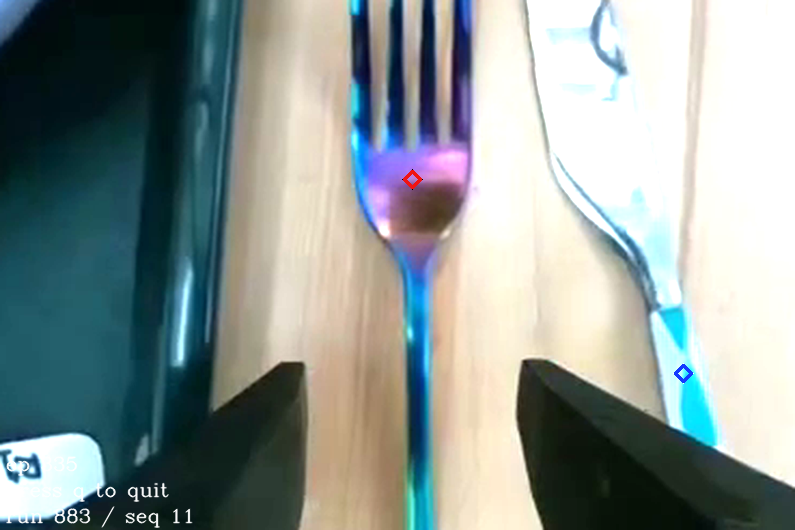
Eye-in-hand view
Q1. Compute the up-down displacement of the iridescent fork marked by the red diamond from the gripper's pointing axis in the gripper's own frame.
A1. 2.4 centimeters up

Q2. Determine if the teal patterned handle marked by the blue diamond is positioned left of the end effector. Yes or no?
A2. No

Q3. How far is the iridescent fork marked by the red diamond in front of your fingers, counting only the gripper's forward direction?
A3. 4.5 centimeters

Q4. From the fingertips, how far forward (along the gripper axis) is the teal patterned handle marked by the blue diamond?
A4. 2.5 centimeters

